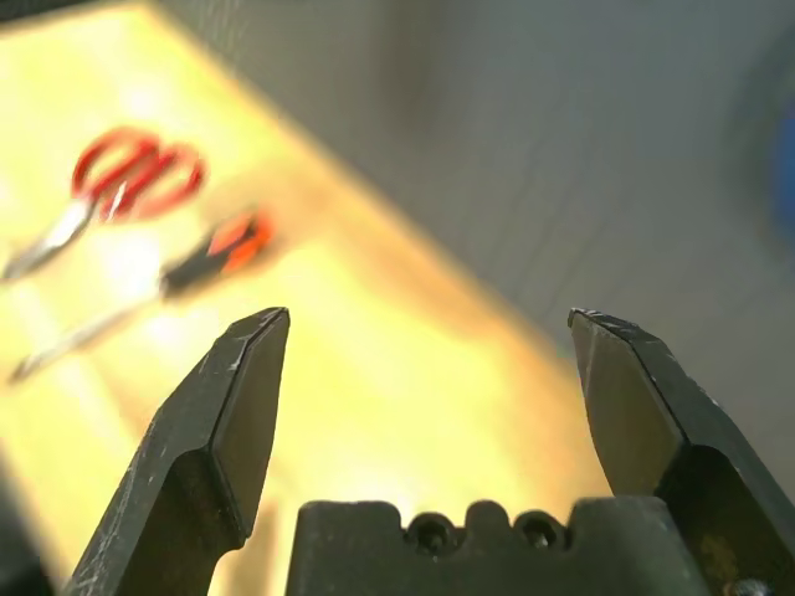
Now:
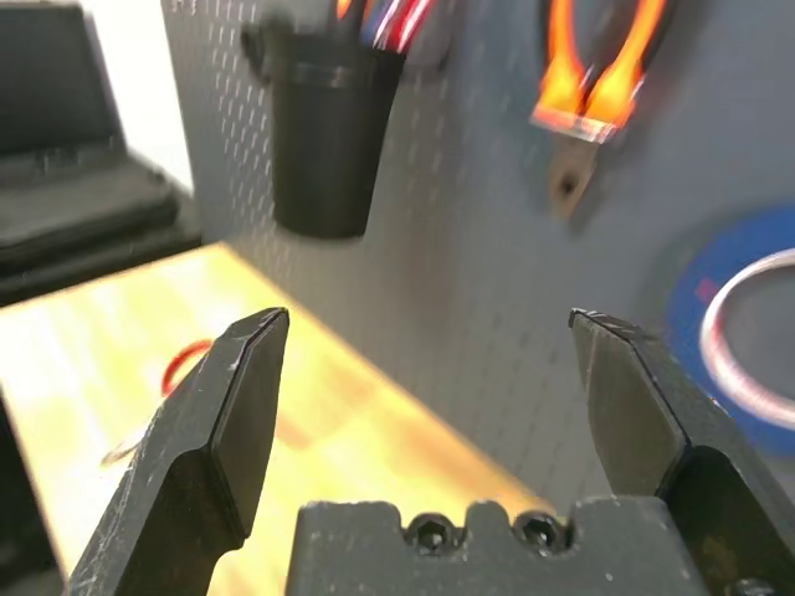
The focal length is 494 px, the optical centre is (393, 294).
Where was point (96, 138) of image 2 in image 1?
out of view
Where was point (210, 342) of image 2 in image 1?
[131, 138]
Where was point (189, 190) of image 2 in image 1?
out of view
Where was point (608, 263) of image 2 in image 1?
[688, 30]
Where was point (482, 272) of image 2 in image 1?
[488, 46]
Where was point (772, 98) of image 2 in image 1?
out of view
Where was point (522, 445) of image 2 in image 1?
[509, 277]
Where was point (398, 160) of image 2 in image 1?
out of view
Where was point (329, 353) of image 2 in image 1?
[282, 158]
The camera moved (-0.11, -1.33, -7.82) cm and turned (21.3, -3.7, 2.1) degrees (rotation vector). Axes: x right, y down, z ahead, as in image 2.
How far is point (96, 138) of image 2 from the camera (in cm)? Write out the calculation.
Same point in image 1: out of view, so can't triangulate
Estimated depth ≈ 139.7 cm
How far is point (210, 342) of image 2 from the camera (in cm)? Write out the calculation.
Same point in image 1: (131, 138)
Lens distortion: small
Without the rotation = (131, 138) rotated by (-21.3, 3.7, -2.1) degrees = (178, 337)
Disparity in x = 178 - 210 = -32 px
Pixels from centre = 178 - 393 = -215 px
Depth = (focal length · move right - pixels from centre · move ahead) / disparity = (494 · (-0.11) - (-215) · (-7.82)) / (-32) = (-54.34 - 1681.3) / (-32) = -1735.64 / (-32) = 54.2 cm
